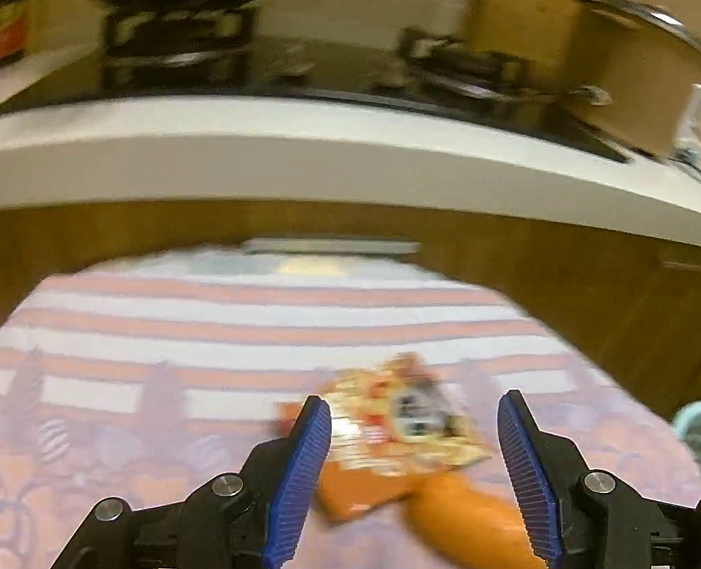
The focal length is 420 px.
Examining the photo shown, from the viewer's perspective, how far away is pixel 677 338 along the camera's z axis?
0.603 meters

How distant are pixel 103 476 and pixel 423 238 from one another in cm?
30.4

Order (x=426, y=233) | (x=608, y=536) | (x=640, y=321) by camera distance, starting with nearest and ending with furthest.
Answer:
(x=608, y=536) → (x=426, y=233) → (x=640, y=321)

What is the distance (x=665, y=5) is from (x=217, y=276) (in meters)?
1.219

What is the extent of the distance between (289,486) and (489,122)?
0.386 meters

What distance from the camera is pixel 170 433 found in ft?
0.669

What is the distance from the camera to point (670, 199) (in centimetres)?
36.8

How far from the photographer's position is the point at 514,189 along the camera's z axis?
32.6 cm

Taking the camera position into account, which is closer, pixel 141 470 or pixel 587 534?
pixel 587 534

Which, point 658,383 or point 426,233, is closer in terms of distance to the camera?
point 426,233

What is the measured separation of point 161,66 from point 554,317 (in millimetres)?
564

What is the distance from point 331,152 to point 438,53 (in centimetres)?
37.0

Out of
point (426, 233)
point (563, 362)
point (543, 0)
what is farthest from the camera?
point (543, 0)

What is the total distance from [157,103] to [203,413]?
0.791 feet

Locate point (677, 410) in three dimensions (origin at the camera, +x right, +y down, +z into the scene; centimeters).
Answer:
(68.0, 26.6, 65.2)

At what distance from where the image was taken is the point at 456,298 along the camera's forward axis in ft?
1.050

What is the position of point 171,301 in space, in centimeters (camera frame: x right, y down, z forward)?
(-12.5, 1.0, 27.2)

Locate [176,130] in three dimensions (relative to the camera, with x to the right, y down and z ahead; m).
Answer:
(-0.121, -0.104, 0.254)

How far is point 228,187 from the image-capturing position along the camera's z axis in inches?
11.24

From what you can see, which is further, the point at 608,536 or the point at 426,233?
the point at 426,233

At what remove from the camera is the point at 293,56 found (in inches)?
14.22

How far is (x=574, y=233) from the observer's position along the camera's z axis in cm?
38.9

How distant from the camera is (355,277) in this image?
32.5 cm
